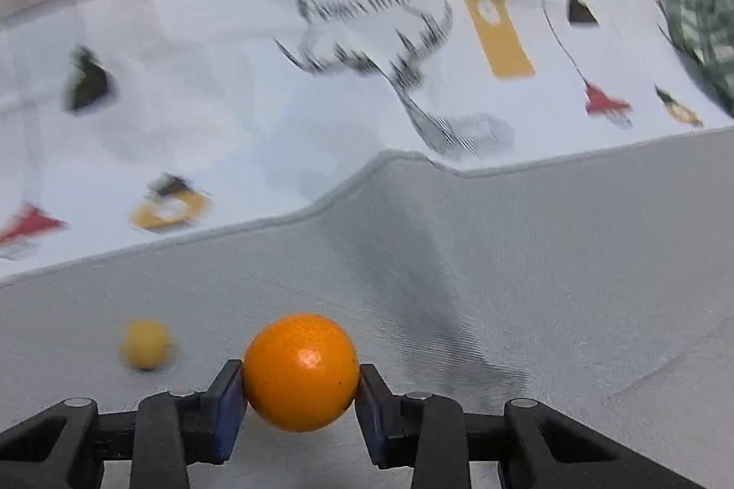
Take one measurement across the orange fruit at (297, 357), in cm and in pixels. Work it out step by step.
Real size ≈ 3.3 cm
Endpoints: (287, 317), (315, 429)
Size in pixels = √((315 - 287)² + (429 - 317)²) = 115 px
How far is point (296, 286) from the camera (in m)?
0.284
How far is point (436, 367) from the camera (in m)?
0.224
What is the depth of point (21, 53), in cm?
39.2
